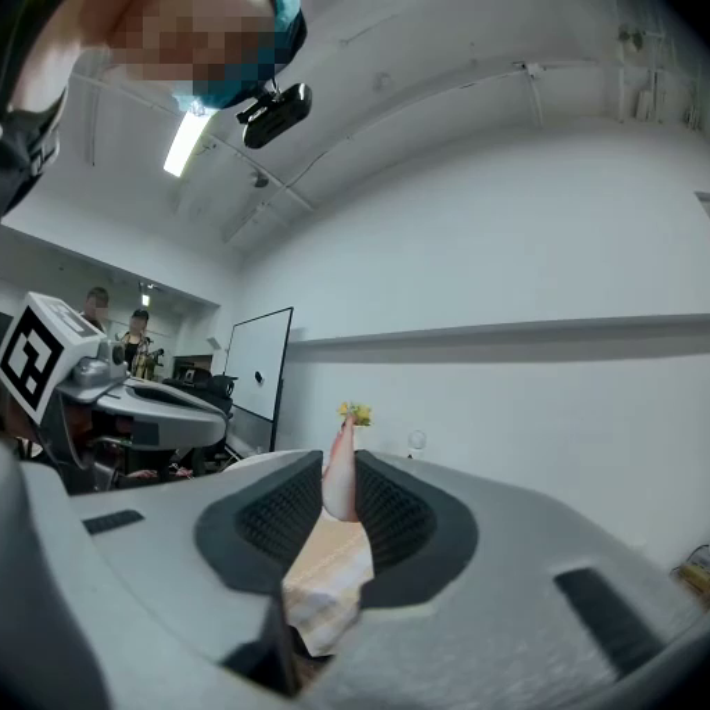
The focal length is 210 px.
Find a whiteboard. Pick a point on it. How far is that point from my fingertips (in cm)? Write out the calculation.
Where the fingertips would meet: at (323, 448), depth ≈ 10.7 cm
Whiteboard: at (257, 348), depth ≈ 193.3 cm
Ahead = object depth − fingertip depth = 193.3 − 10.7 = 182.6 cm
Right of the fingertips ≈ -75.1 cm
Down from the fingertips ≈ -6.2 cm
Total distance = √(ahead² + right² + down²) = √(182.6² + (-75.1)² + (-6.2)²) = 197.5 cm
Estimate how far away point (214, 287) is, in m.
3.012
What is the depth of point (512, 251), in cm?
86.2
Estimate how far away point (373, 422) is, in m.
1.330
